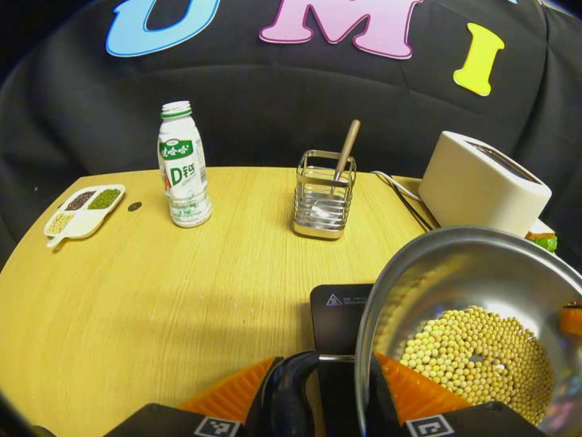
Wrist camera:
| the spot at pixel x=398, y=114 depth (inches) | 22 |
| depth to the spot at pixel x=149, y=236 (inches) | 14 |
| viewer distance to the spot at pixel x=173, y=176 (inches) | 12 |
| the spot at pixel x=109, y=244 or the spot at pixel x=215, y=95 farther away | spot at pixel x=215, y=95 |
